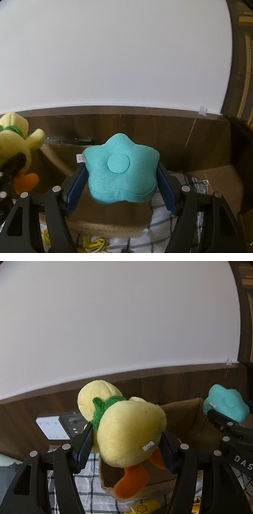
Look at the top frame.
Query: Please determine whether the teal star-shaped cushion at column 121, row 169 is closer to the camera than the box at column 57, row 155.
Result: yep
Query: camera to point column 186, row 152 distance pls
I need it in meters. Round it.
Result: 0.31 meters
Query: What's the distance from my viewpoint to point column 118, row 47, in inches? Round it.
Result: 8 inches
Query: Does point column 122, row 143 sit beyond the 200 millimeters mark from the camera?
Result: nope
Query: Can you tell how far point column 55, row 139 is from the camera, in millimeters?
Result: 256 millimeters
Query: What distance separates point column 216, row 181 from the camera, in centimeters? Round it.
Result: 32 centimeters
